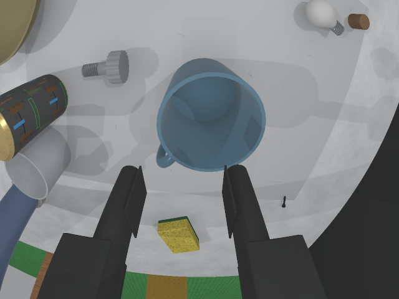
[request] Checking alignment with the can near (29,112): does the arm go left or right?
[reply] left
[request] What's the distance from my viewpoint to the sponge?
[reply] approx. 34.6 centimeters
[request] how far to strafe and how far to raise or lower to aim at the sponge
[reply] 2.7 centimeters left / 25.1 centimeters down
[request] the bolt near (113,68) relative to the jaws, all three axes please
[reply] 7.7 centimeters left / 4.9 centimeters up / 11.5 centimeters forward
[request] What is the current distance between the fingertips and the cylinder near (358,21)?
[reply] approx. 29.3 centimeters
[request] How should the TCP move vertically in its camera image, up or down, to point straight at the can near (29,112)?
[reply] up
